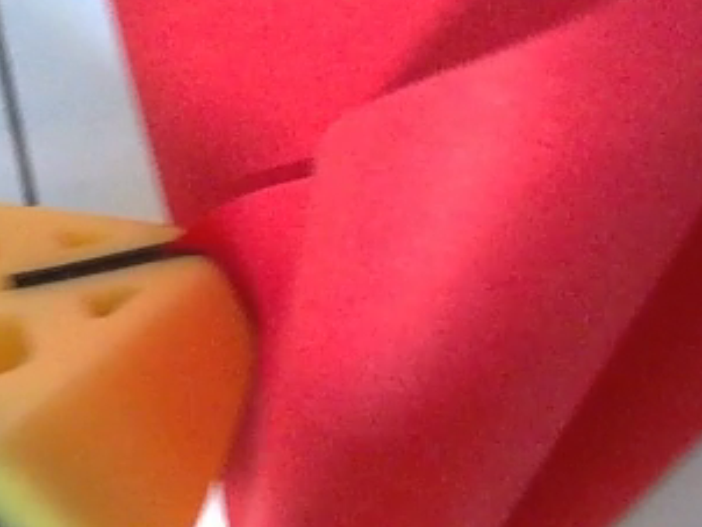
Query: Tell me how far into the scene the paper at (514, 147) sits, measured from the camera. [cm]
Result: 6.8 centimeters
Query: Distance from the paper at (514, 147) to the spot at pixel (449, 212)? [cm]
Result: 0.8 centimeters
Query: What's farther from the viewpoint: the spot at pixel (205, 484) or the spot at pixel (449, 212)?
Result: the spot at pixel (205, 484)
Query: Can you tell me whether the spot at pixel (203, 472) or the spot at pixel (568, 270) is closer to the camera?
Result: the spot at pixel (568, 270)
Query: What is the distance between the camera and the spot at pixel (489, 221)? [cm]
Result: 7.1 centimeters
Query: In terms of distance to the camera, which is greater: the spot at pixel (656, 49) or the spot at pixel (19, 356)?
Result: the spot at pixel (19, 356)
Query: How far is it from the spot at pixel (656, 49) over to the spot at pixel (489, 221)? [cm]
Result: 1.6 centimeters
